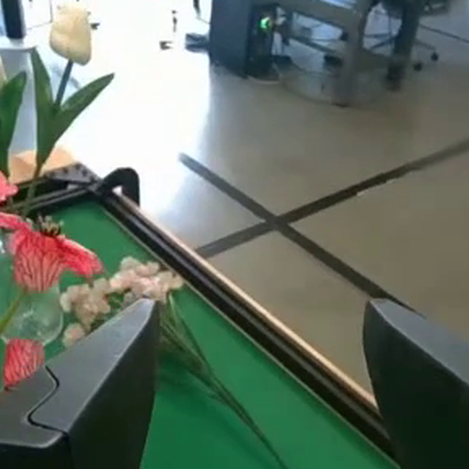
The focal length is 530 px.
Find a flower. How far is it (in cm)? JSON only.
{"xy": [70, 25], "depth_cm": 36.7}
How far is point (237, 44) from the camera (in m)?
3.560
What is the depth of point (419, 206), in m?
2.422
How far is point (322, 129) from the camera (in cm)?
305.4
